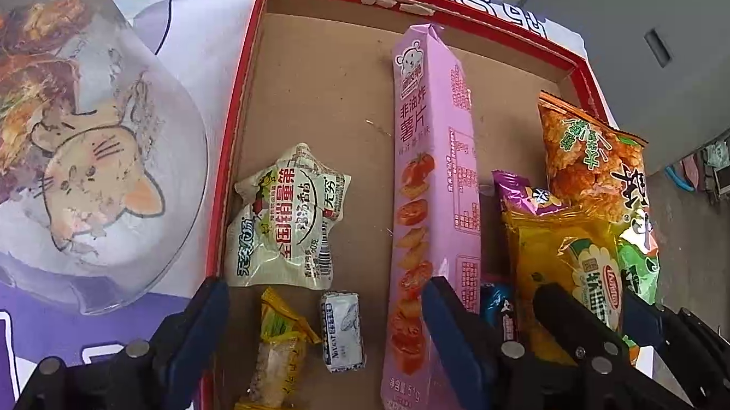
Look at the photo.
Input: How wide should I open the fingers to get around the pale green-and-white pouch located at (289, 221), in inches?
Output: My estimate is 1.7 inches.
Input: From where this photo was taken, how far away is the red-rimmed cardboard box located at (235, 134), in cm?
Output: Roughly 14.8 centimeters from the viewpoint.
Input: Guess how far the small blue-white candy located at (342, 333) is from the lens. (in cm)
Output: Around 14.2 centimeters.
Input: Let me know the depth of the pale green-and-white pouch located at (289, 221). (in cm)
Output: Depth: 14.3 centimeters.
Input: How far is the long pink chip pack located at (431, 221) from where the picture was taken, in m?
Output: The long pink chip pack located at (431, 221) sits about 0.145 meters away.
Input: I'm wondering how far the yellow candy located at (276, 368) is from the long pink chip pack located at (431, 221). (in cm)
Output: approx 9.7 centimeters
